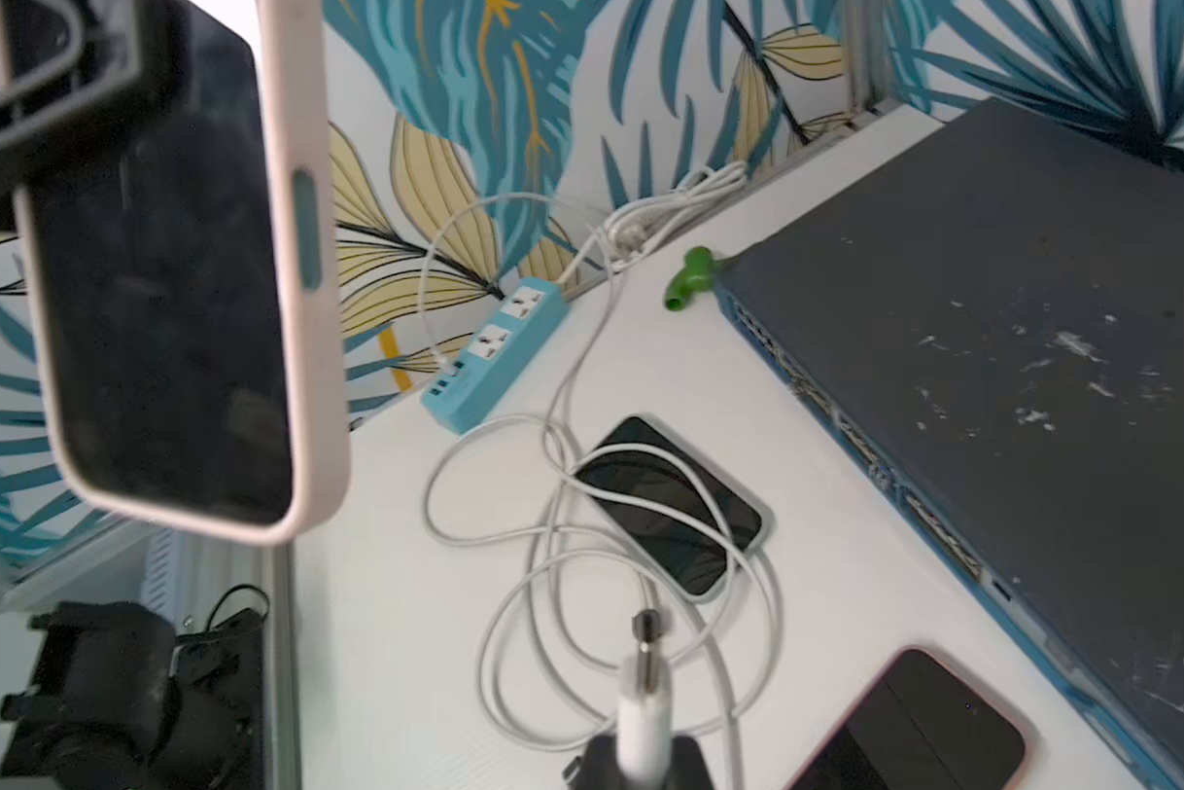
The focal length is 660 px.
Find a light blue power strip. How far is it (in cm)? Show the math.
Location: (470, 385)
Opposite edges: (439, 421), (557, 288)
Size in the image = √((557 − 439)² + (421 − 288)²) = 178 px
True size ≈ 16.0 cm
Depth = focal length × true size ÷ size in the image = 660 × 16.0 ÷ 178 = 59.3 cm
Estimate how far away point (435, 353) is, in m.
0.715
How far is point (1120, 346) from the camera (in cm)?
39.4
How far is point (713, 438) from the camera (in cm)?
50.3
